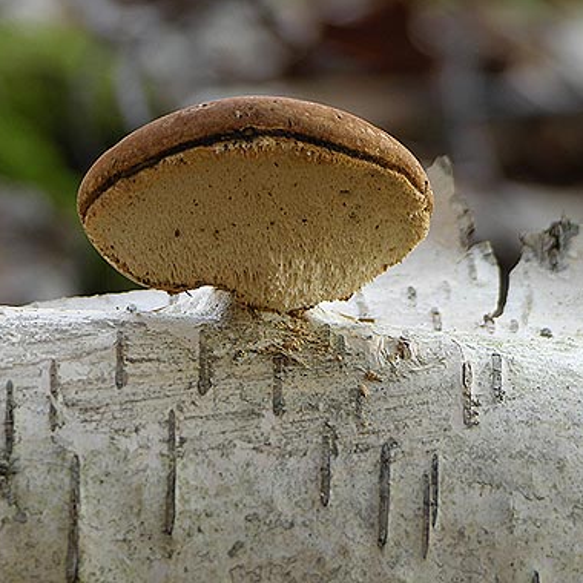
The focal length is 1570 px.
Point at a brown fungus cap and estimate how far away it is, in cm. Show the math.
Position in the image: (256, 201)
Endpoints: (79, 201), (431, 201)
Size in pixels = 431 - 79 = 352 px
True size ~ 9.0 cm
Distance = focal length * true size / size in pixels = 1570 * 9.0 / 352 = 40.1 cm
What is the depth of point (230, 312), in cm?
43.4
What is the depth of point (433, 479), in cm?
41.0
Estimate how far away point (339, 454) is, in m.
0.409
